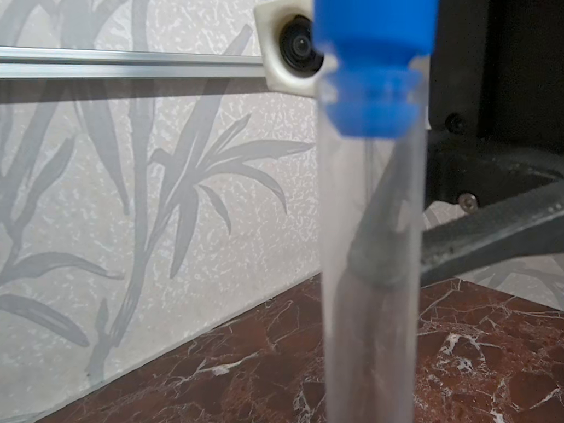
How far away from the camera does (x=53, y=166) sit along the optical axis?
0.545 metres

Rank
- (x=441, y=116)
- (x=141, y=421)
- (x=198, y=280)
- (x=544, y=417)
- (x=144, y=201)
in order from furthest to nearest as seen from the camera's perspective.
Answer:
(x=198, y=280), (x=144, y=201), (x=141, y=421), (x=544, y=417), (x=441, y=116)

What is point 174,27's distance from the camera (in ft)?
1.983

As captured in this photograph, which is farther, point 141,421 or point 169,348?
point 169,348

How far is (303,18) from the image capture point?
0.151 metres

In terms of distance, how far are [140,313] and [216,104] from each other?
332 millimetres

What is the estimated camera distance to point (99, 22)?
0.552m

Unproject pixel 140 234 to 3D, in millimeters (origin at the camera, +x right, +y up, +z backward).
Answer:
(-200, -34, -615)

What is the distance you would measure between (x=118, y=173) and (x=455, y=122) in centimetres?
54.5

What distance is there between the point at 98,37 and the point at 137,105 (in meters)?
0.084

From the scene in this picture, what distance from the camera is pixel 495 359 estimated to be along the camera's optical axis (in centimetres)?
45.7

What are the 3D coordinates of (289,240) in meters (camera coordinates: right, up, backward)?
(0.023, -0.058, -0.786)

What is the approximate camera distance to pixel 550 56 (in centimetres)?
9.2

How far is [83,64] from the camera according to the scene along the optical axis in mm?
516

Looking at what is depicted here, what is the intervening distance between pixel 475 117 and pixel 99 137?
0.548m

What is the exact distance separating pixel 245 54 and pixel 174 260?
34.4 cm

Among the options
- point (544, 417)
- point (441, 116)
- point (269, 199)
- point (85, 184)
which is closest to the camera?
point (441, 116)

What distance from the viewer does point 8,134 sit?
51.8cm

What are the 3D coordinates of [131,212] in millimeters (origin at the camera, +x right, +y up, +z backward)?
(-208, -4, -606)

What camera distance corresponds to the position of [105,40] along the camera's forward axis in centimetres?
55.8

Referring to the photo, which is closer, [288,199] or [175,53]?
[175,53]

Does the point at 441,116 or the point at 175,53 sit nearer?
the point at 441,116
